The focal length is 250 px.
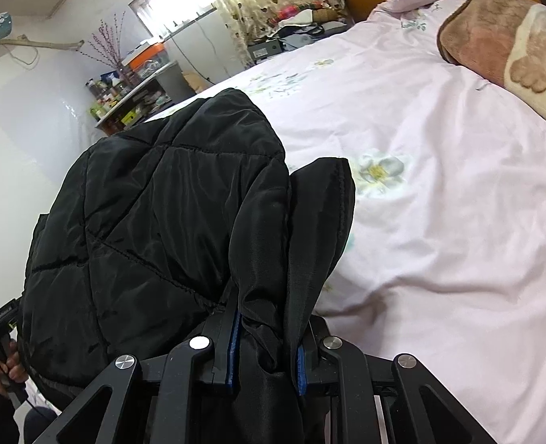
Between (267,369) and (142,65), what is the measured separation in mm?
2166

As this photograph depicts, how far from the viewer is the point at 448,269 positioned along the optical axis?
0.196 metres

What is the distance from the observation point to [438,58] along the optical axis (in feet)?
1.513

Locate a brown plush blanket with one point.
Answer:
(513, 52)

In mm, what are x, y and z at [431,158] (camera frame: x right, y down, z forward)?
(219, -90, 281)

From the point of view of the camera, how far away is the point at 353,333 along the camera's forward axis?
21.6 centimetres

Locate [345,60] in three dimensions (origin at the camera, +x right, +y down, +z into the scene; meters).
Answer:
(0.227, -0.498, 0.619)

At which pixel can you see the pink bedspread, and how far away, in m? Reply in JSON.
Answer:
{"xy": [445, 213], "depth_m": 0.233}

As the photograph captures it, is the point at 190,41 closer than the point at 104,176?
No

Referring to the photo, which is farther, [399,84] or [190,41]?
[190,41]

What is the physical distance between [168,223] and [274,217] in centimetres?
8.2

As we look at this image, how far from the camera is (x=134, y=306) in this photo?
0.142m

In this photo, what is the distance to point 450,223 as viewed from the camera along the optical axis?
0.223 m

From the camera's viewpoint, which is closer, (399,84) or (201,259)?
(201,259)

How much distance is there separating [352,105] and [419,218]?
0.998 feet

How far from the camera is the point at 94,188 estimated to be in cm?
16.0

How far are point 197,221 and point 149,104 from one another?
1.974m

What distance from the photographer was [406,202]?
270mm

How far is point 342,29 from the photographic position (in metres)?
1.173
